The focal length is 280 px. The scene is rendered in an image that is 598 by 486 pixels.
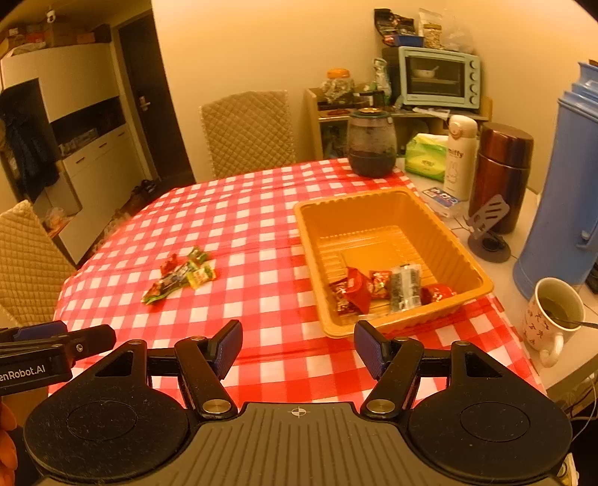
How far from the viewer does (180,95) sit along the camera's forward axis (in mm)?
1249

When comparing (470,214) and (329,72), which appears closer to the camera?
(470,214)

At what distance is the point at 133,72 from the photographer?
225.0 cm

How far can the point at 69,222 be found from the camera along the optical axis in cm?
167.7

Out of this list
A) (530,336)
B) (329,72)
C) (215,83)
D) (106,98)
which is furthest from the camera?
(106,98)

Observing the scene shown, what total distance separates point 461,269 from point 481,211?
0.512 ft

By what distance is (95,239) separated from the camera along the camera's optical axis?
201.3cm

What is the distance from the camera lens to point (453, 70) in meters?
0.953

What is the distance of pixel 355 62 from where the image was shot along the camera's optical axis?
1.183 m

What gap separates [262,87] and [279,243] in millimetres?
1170

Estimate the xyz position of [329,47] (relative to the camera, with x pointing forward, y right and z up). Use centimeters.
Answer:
(113.4, 16.5, 108.7)

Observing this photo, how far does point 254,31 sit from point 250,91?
0.392 metres

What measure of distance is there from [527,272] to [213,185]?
76.7 centimetres

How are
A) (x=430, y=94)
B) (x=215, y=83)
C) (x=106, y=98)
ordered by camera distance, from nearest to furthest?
1. (x=430, y=94)
2. (x=215, y=83)
3. (x=106, y=98)

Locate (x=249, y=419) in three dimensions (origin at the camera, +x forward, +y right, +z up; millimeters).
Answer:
(53, -10, -35)

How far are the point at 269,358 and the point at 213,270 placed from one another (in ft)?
0.671

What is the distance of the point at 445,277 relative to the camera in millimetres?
356

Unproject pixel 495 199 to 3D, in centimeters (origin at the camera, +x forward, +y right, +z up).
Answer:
(37.7, 33.1, 9.9)

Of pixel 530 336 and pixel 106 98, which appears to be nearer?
pixel 530 336

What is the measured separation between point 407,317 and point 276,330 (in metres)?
0.167

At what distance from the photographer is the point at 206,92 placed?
125.4 centimetres

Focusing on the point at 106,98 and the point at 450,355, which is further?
the point at 106,98

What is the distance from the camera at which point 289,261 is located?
1.493 ft
